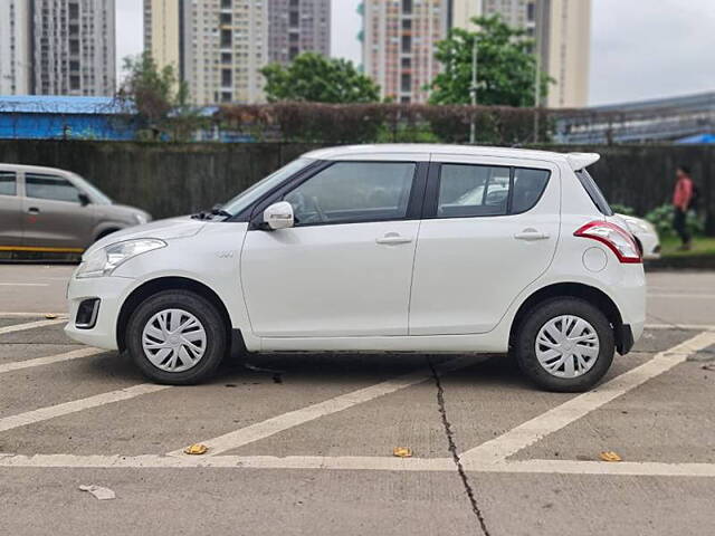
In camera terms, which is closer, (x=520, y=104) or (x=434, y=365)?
(x=434, y=365)

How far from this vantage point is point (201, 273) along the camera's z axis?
21.0ft

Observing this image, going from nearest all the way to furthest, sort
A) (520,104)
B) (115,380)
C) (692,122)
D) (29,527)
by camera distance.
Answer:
(29,527)
(115,380)
(692,122)
(520,104)

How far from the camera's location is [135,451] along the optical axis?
514cm

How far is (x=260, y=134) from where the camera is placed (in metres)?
21.8

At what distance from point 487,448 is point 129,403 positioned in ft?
7.98

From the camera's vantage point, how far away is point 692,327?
380 inches

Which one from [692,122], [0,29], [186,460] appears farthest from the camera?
[692,122]

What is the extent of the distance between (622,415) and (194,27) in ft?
92.0

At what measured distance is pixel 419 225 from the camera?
6.50 metres

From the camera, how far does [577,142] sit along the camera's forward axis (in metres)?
22.5

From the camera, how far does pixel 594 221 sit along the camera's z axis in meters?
6.59

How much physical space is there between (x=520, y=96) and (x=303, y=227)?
1671 inches

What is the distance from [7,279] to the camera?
1314 cm

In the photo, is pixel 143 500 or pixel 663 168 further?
pixel 663 168

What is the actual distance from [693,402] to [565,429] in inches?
51.3

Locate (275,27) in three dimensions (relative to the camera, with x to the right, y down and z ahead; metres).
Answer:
(-4.98, -14.61, 55.84)

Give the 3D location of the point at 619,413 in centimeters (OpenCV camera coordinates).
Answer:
(174, 97, 612)

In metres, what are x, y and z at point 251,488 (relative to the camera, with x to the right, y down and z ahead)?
(-0.53, 1.10, 4.58)

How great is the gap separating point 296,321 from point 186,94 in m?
17.5

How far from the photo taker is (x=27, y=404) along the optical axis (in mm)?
6102

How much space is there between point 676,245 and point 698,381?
529 inches
